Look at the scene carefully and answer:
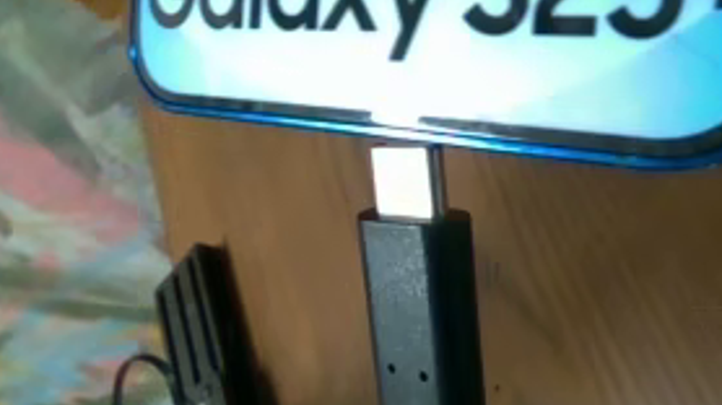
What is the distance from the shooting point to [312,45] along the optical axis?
0.083m

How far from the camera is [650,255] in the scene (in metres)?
0.346

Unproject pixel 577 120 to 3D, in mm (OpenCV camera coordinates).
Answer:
(17, -6, 65)

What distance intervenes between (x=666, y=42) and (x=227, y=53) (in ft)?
0.158

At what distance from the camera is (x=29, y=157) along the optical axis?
3.261 ft

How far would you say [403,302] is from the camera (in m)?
0.092

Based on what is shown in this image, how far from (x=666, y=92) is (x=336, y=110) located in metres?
0.032

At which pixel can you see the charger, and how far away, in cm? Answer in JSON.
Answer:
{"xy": [422, 325], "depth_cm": 9.0}

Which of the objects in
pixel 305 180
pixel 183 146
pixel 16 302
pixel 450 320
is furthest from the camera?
pixel 16 302

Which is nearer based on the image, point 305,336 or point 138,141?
point 305,336

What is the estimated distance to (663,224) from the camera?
0.345 m

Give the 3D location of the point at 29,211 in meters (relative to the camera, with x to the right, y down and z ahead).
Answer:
(-0.403, 0.012, 1.060)

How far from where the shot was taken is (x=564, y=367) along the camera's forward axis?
0.366 meters

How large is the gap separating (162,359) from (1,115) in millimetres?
481

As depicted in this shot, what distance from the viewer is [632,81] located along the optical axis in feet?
0.203

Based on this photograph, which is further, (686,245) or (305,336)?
(305,336)

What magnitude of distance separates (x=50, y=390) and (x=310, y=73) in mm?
1373

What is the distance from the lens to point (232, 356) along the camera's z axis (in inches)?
21.21
